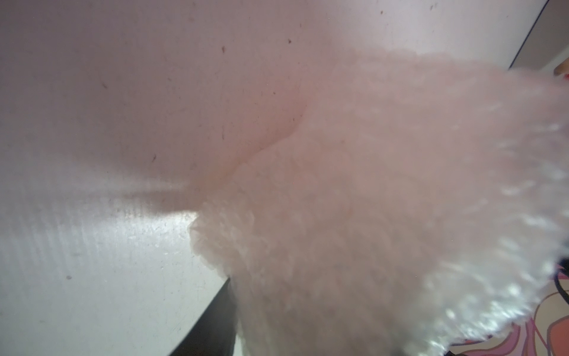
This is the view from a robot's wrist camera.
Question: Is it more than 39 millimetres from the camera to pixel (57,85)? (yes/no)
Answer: yes

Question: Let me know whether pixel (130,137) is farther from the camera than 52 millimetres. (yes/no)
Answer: yes

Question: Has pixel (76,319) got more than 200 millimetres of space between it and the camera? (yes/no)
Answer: no

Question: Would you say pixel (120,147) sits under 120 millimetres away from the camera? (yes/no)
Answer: yes

